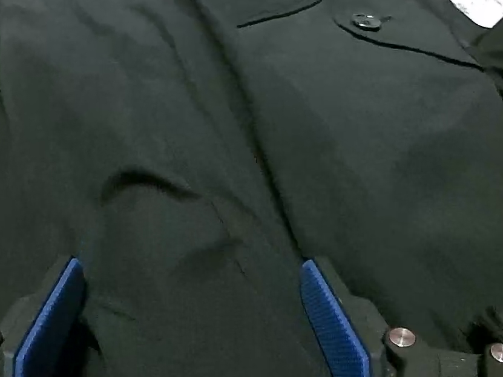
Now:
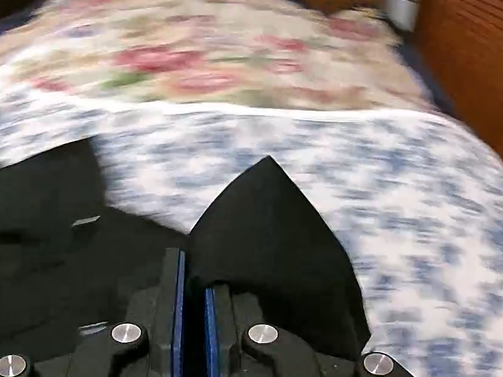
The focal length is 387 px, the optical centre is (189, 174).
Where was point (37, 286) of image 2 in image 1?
out of view
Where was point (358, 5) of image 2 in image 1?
out of view
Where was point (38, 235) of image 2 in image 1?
out of view
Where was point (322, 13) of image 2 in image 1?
out of view
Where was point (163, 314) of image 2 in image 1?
on the gripper
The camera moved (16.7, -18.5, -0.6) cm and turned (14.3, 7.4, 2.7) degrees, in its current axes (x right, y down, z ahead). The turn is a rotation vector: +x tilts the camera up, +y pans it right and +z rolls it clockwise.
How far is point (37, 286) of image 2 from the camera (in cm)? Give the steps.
Same point in image 1: out of view, so can't triangulate
Depth ~ 31.4 cm
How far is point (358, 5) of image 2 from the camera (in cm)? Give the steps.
Same point in image 1: out of view, so can't triangulate
Depth ~ 128.4 cm
